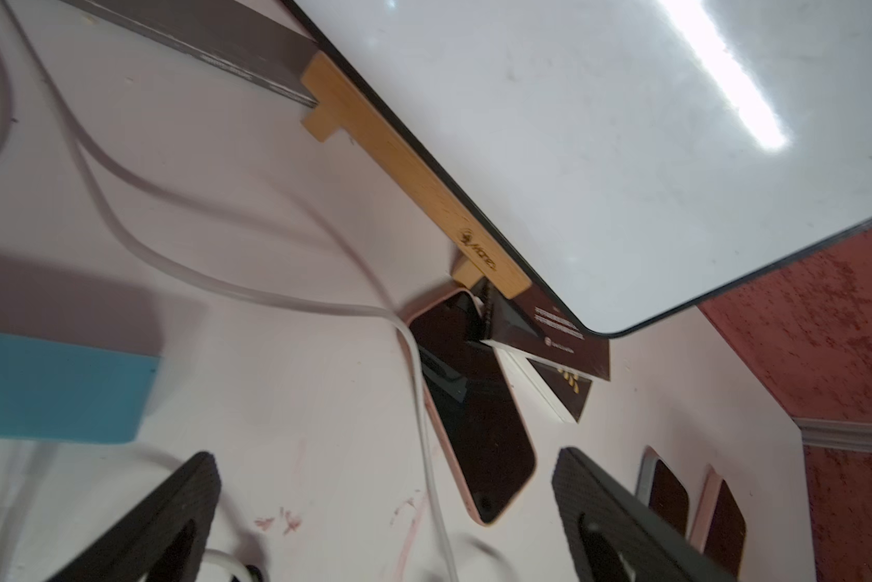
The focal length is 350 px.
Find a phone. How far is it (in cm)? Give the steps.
Location: (478, 424)
Endpoints: (430, 304), (510, 502)
Size in pixels = √((510 − 430)² + (502 − 304)²) = 214 px
Actual size ≈ 14.9 cm
Distance from the camera = focal length × actual size / size in pixels = 350 × 14.9 / 214 = 24.4 cm
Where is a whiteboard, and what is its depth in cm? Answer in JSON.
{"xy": [648, 106], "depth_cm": 18.8}
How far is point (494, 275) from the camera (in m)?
0.240
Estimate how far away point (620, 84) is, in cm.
18.6
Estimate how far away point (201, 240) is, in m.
0.199
